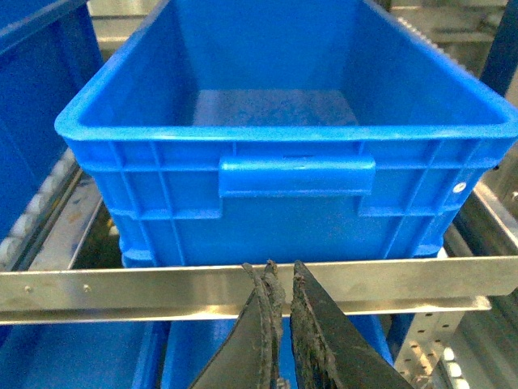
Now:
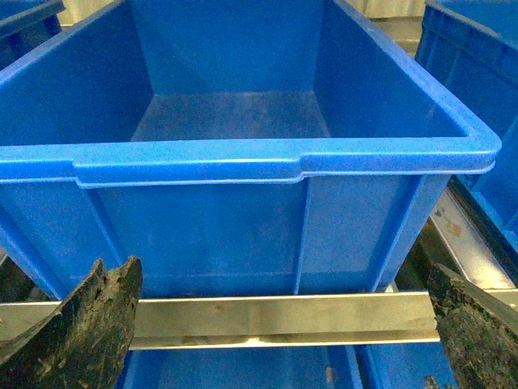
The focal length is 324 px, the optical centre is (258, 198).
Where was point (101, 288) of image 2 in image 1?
on the gripper
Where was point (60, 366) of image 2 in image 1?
on the gripper
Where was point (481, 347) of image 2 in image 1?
on the gripper
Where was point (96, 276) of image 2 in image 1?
on the gripper
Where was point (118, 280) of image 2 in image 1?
on the gripper
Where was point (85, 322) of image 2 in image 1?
on the gripper
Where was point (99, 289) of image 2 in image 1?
on the gripper
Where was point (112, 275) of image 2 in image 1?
on the gripper
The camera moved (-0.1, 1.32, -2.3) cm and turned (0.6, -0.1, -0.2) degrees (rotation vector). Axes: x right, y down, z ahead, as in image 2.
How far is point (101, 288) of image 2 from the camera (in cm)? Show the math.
Same point in image 1: it moves with the camera, so can't triangulate
Depth by eye: about 8.1 cm
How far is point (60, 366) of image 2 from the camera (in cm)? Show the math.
Same point in image 1: it moves with the camera, so can't triangulate
Depth by eye: about 6.6 cm
